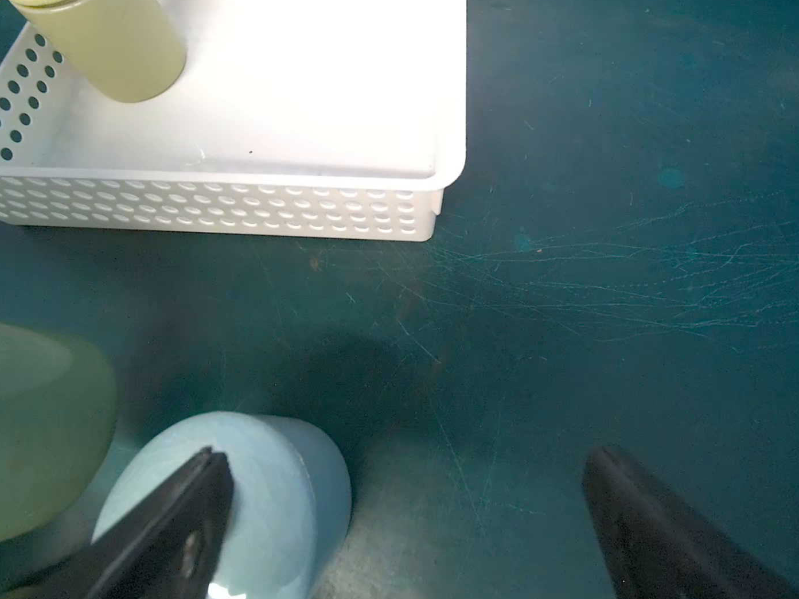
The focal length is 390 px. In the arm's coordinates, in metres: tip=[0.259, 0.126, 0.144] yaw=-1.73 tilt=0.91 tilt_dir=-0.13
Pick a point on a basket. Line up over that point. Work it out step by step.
Basket: pixel (314, 70)
Spot straight below the gripper: (411, 469)
Offset right in the image: about -0.082 m
Offset up in the image: about 0.287 m
Image right, in the arm's axes = (cos(yaw), sin(yaw)) = (cos(-1.73), sin(-1.73)) = (-0.159, -0.987)
Image up, in the arm's axes = (-sin(yaw), cos(yaw)) = (0.987, -0.159)
Move = offset right * image right + offset up * image up = -0.082 * (-0.159, -0.987) + 0.287 * (0.987, -0.159) = (0.296, 0.035) m
New position = tip + move = (0.259, 0.126) + (0.296, 0.035) = (0.555, 0.161) m
Length of the move = sqrt(0.296^2 + 0.035^2) = 0.298 m
Lined up already (within 0.02 m)? 0.298 >= 0.02, so no
